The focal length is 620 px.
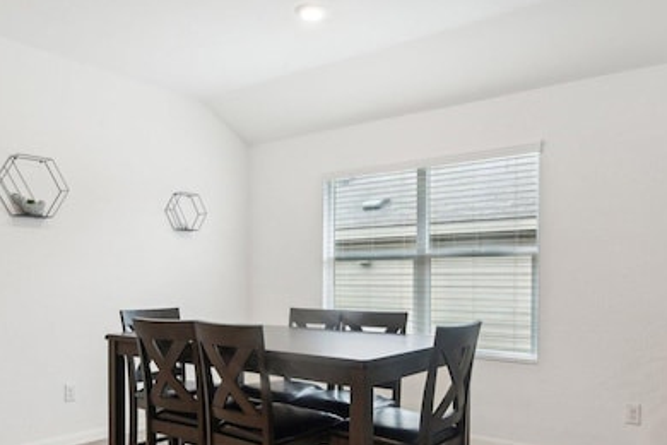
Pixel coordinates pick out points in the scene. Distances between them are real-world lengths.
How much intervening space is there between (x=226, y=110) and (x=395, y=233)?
181 cm

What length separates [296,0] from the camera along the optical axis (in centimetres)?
341

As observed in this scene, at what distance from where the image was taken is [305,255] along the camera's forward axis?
17.1 ft

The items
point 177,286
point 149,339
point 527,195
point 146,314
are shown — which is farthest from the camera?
point 177,286

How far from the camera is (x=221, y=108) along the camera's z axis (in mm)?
5290

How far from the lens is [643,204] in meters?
3.61

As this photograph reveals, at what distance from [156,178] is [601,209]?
10.5 ft

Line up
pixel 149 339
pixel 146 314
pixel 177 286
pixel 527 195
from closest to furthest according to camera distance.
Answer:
pixel 149 339, pixel 146 314, pixel 527 195, pixel 177 286

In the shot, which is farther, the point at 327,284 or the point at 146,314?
the point at 327,284

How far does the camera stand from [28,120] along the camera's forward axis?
407 cm

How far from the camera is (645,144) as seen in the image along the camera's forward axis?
363 centimetres

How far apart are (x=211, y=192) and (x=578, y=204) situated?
2939 millimetres

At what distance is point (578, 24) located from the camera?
3.52 metres

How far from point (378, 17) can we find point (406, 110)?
1.08 meters

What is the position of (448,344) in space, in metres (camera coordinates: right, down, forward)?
(0.42, 0.45, 2.23)

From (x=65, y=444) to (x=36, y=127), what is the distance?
2.13m

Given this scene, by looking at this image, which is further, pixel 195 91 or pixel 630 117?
pixel 195 91

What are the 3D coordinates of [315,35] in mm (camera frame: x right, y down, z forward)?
(-112, -1129, 3874)

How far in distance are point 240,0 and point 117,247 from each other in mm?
2071

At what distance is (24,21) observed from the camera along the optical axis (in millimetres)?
3692

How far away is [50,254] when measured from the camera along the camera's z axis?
4.12 meters

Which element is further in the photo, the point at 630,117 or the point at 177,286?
the point at 177,286

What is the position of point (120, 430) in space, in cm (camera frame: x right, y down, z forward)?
(-105, 103, 295)
